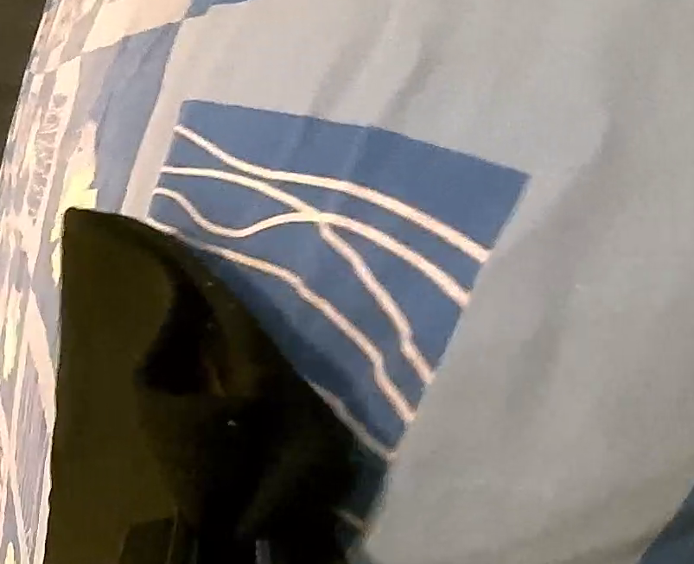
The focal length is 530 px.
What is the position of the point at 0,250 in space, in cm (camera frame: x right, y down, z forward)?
(-60.9, -7.2, 80.7)

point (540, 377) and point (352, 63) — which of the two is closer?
point (540, 377)

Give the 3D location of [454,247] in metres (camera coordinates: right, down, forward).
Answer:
(0.020, -0.006, 0.096)

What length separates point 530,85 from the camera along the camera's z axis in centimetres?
8.7

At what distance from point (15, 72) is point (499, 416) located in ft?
10.012

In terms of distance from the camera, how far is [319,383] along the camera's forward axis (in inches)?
4.65

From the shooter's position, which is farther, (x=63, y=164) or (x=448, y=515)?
(x=63, y=164)

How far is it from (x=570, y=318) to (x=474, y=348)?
0.063ft

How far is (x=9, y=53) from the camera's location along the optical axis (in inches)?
88.20

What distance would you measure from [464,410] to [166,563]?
59 millimetres

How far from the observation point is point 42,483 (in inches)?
12.26

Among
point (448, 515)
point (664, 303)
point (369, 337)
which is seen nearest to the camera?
point (664, 303)

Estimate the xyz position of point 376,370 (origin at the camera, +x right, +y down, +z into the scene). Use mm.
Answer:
(6, 17, 106)

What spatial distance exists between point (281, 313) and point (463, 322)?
55 millimetres

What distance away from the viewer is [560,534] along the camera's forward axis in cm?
7.0

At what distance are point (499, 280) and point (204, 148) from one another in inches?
5.04

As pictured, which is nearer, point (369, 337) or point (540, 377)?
point (540, 377)

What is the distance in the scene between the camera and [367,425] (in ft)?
0.344

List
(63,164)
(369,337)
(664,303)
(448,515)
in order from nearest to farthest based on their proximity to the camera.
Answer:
(664,303) < (448,515) < (369,337) < (63,164)

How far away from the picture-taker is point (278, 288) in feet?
0.446

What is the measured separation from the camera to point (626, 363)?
6.8cm

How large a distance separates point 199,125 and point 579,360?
0.525 feet

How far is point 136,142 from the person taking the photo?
0.792ft
